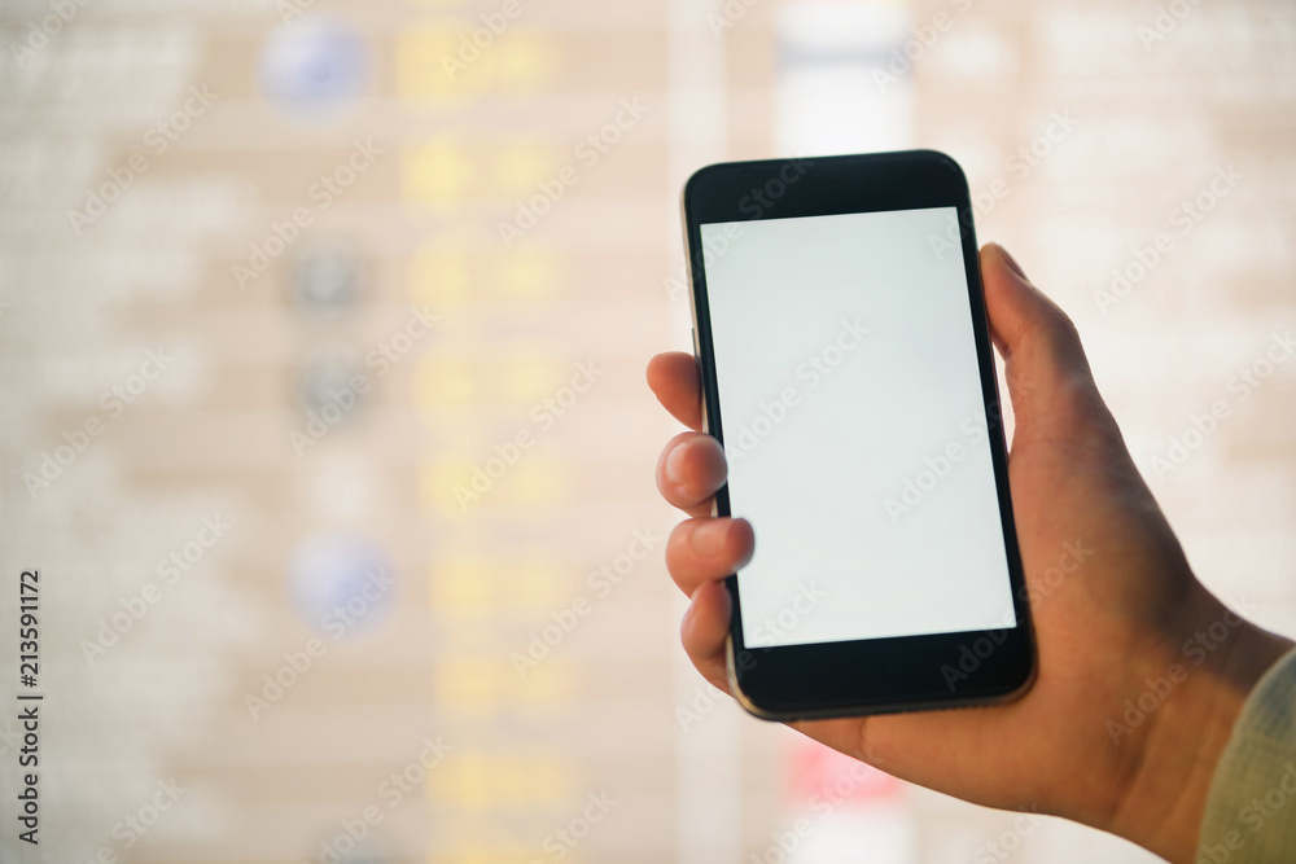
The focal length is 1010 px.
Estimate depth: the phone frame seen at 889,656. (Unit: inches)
9.4 in
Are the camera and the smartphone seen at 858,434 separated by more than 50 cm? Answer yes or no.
No
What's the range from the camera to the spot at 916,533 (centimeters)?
25.3 cm
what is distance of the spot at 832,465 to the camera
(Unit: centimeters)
25.6 cm
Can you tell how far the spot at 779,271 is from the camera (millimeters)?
260 mm
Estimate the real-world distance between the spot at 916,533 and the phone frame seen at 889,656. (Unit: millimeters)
32 mm
